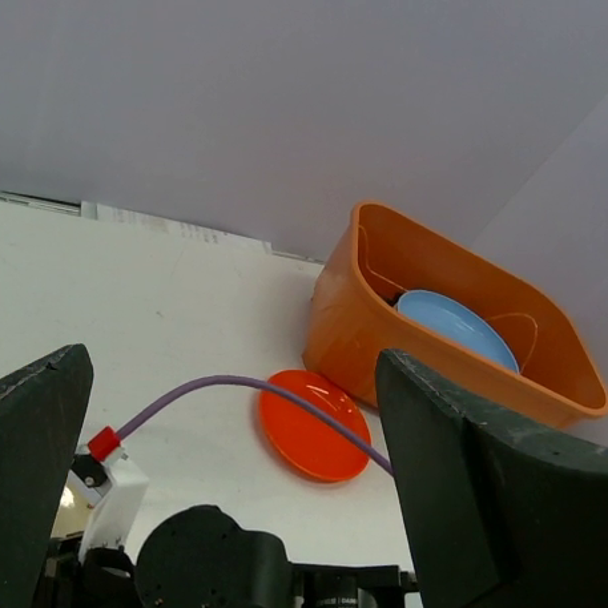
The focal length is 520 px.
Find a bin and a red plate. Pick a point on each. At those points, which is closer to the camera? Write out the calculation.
Bin: pixel (387, 254), depth ≈ 82.5 cm
Red plate: pixel (302, 438), depth ≈ 60.3 cm
Depths: 60.3 < 82.5
Closer to the camera: red plate
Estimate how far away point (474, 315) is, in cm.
80.8
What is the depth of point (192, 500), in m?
0.497
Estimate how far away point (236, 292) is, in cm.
75.4
